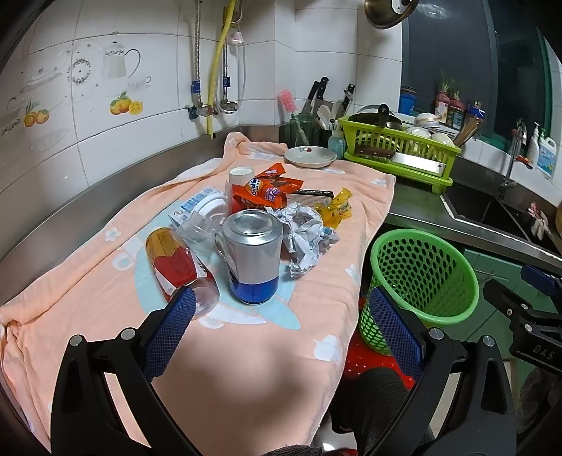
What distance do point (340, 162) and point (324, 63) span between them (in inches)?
20.30

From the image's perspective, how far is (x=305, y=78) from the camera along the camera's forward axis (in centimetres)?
81.9

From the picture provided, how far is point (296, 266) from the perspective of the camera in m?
0.286

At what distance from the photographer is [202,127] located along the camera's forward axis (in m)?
0.642

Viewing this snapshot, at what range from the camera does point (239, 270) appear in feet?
0.762

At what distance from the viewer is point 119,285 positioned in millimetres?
274

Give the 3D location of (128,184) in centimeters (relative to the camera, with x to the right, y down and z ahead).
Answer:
(-37.5, -10.3, 42.3)

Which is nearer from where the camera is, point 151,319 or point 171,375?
point 151,319

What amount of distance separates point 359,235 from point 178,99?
23.91 inches

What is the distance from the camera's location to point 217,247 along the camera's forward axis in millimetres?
329

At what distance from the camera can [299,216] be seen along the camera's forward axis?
0.329 m

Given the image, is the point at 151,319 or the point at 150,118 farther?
the point at 150,118

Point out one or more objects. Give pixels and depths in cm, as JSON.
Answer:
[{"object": "red-labelled bottle", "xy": [172, 261], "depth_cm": 24.3}, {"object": "knife block", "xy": [324, 136], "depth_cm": 82.6}, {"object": "peach towel", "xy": [246, 351], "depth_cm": 21.8}, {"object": "green dish rack", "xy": [383, 165], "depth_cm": 61.8}, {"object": "yellow packet", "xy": [337, 210], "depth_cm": 39.2}, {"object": "white dish", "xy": [309, 156], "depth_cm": 77.4}]

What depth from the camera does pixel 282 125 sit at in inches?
30.88

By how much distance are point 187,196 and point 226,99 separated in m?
0.388

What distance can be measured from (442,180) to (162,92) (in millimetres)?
877

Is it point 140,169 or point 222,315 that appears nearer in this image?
point 222,315

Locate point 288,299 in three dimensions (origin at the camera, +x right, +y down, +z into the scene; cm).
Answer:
(0.7, 9.8, 28.2)
